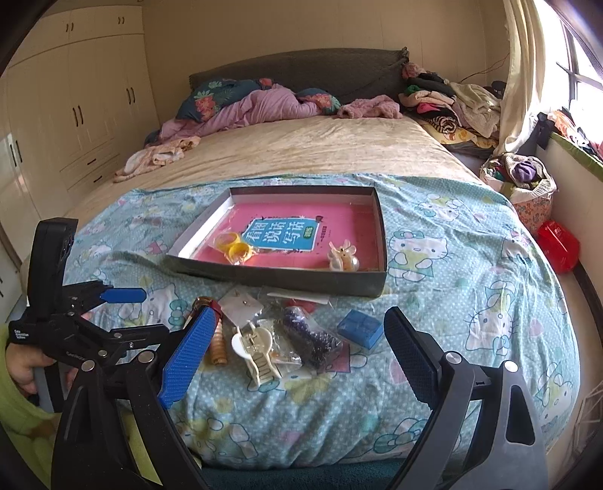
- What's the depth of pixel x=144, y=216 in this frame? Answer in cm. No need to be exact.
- 48 cm
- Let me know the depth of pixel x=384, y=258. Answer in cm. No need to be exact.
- 27 cm
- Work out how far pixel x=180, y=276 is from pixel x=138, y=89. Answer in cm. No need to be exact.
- 298 cm
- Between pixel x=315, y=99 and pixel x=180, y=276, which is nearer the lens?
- pixel x=180, y=276
